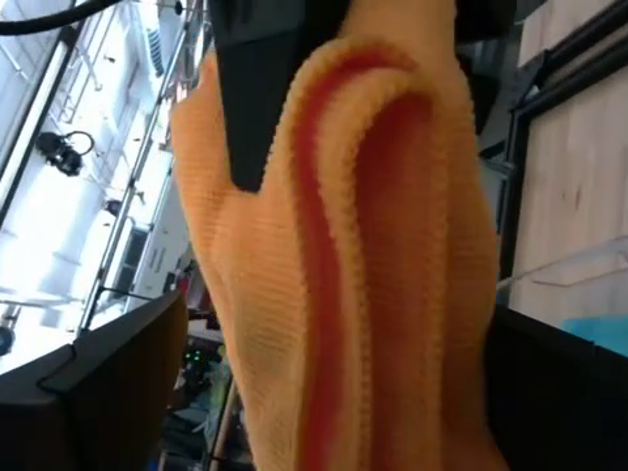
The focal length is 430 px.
Which is closest to the camera between point column 274, row 230 and point column 542, row 293?
=> Point column 274, row 230.
What's the as-the-crow-flies distance from point column 429, row 363 to point column 414, row 126? Measure in m. Round it.
=> 0.04 m.
Camera-to-point column 268, row 22 range? Measure in m. Round it.
=> 0.09 m.
